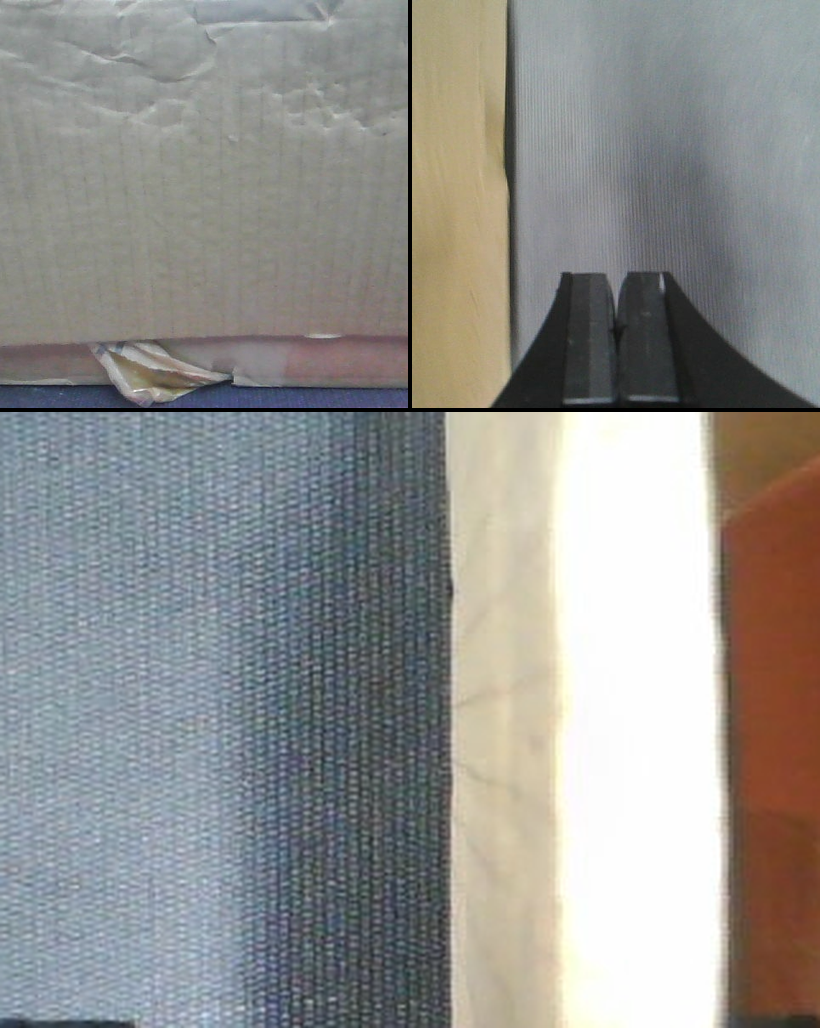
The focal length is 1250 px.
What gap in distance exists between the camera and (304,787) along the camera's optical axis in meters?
0.244

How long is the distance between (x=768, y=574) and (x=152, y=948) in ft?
0.438

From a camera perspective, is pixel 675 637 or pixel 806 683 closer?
pixel 675 637

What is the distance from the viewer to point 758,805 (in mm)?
222

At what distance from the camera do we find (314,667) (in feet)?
0.803

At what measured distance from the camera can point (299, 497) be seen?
0.807 ft

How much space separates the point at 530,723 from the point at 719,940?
2.0 centimetres

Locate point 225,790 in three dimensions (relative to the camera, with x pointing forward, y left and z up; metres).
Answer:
(0.244, 0.036, -0.014)

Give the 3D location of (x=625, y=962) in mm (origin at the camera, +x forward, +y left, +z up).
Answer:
(73, -13, -14)

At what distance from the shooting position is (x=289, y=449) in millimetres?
246

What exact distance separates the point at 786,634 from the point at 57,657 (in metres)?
0.135

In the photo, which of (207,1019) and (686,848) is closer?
(686,848)

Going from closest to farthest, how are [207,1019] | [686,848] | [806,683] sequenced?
[686,848]
[806,683]
[207,1019]

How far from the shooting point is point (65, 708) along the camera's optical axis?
24.4 centimetres

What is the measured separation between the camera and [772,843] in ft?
0.703

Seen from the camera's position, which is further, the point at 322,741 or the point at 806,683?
the point at 322,741

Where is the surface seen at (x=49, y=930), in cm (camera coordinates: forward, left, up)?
(24.3, 7.0, -4.1)

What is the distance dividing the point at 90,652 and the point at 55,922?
5.3 cm

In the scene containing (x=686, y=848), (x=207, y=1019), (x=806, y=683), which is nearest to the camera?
(x=686, y=848)

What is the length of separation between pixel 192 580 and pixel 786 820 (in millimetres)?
119

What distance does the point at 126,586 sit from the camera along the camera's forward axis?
0.244 meters

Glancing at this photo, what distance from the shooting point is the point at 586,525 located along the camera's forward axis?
0.076m
